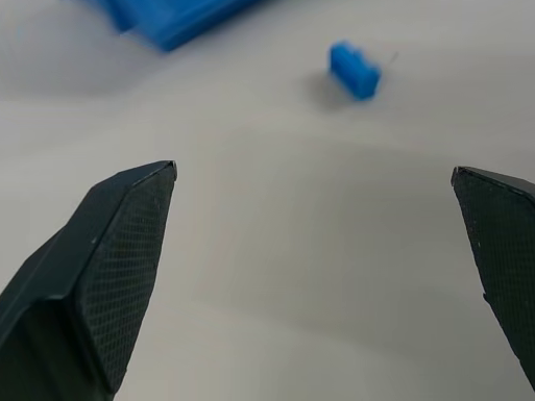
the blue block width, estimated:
0.019 m
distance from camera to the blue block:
0.195 m
